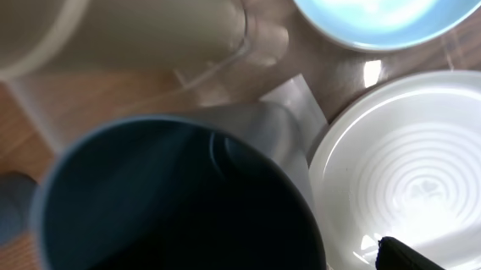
### how far forward along the gripper's pointing direction is the blue bowl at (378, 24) relative to the finger tips
[centimetres] Number only.
13.5

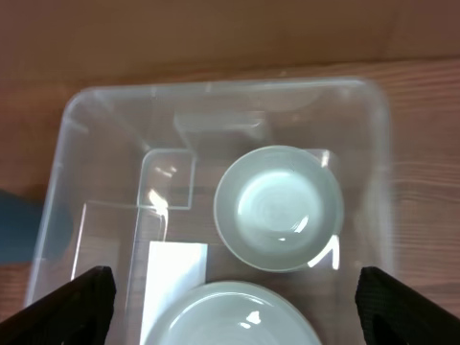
### how far forward along the gripper's pointing direction is the container at (153, 139) relative to the finger tips
[centimetres] Number only.
27.7

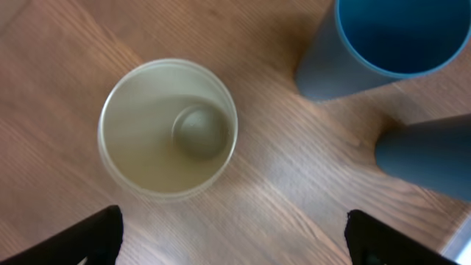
### how far forward along the gripper's pointing direction is the dark blue cup at (386, 40) relative to the finger tips
[centimetres] Number only.
16.4

